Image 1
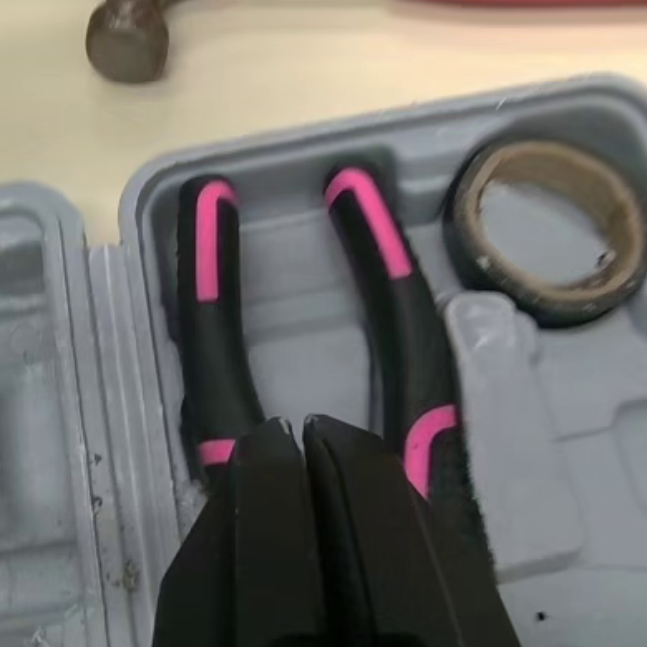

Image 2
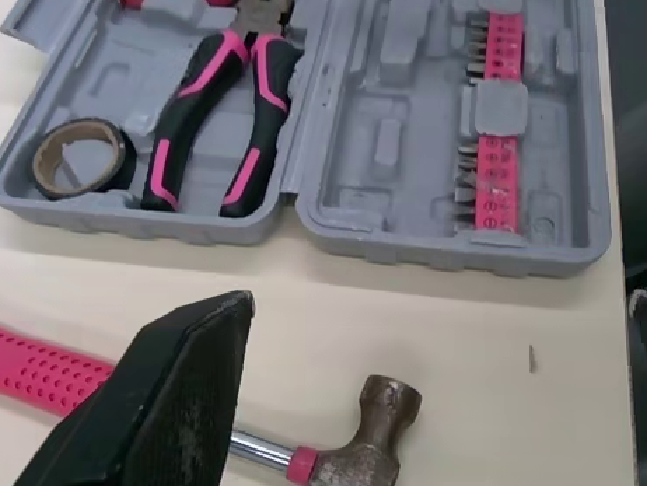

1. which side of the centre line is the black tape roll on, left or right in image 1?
Right.
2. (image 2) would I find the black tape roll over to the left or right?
Left.
